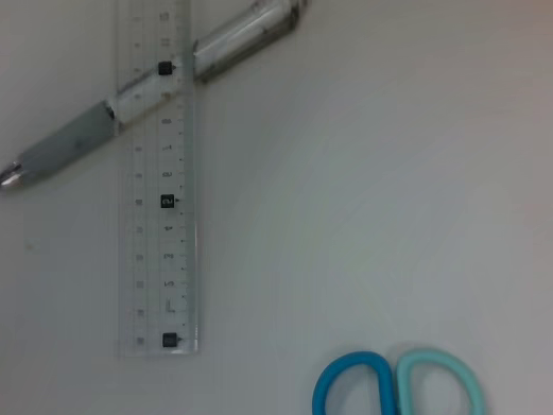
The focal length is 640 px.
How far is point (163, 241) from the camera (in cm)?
23.7
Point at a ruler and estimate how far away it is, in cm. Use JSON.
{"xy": [158, 206], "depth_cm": 23.9}
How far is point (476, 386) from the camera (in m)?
0.204
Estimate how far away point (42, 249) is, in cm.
24.5
